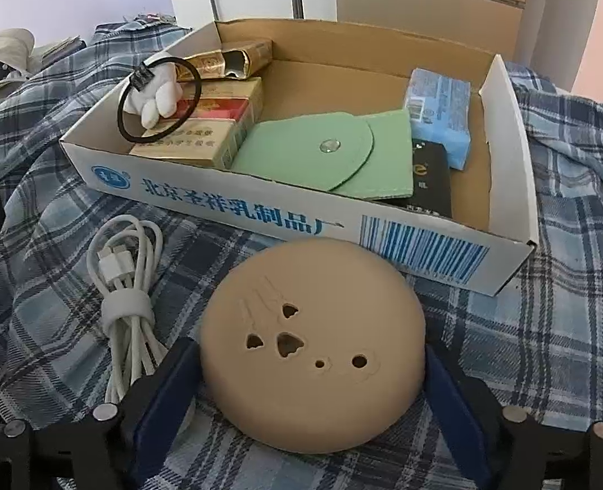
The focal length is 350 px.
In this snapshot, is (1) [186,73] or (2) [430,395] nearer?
(2) [430,395]

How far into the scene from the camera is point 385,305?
11.2cm

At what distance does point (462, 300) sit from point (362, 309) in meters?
0.052

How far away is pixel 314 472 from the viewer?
97mm

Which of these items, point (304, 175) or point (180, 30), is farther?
point (180, 30)

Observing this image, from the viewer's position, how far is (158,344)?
123mm

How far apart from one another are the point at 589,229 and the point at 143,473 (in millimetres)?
229

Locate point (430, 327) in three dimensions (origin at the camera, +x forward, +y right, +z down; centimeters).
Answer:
(12.6, 5.1, 3.2)

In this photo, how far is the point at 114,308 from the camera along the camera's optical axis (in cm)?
11.8

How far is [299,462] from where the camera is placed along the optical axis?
3.92 inches

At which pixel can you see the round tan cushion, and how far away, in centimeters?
(313,342), 10.6 centimeters

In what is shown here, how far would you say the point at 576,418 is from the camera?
9.4cm

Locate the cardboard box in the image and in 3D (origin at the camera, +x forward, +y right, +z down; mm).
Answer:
(295, 217), at (137, -2, -11)

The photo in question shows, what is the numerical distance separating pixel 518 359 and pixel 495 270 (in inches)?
1.52

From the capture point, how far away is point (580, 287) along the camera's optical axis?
0.130 m

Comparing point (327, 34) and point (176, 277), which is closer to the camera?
point (176, 277)

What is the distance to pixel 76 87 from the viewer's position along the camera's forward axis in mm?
259

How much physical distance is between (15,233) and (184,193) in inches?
5.00

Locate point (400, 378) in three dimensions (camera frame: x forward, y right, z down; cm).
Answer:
(9.8, 3.0, 4.1)
